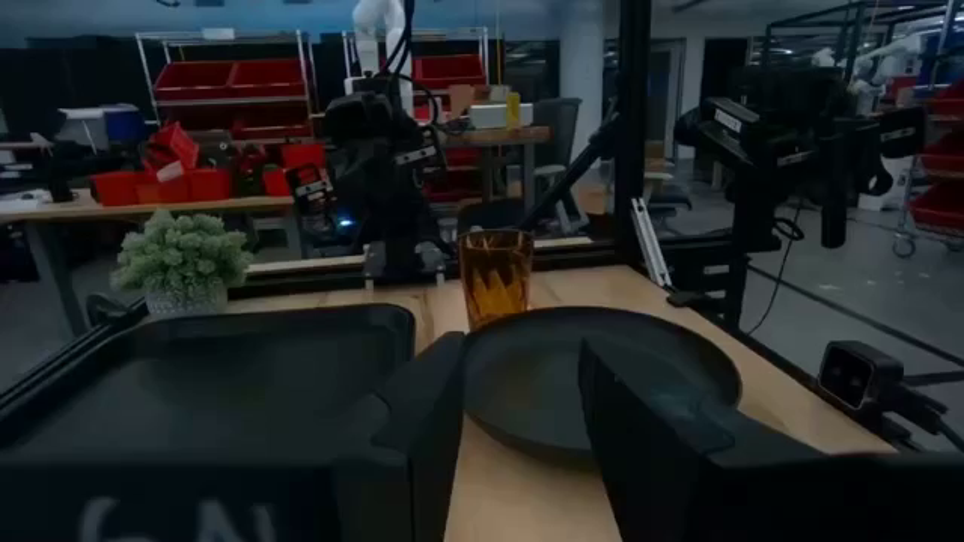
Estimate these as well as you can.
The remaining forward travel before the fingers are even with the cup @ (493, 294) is 40 cm.
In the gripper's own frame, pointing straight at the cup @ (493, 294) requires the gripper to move down.
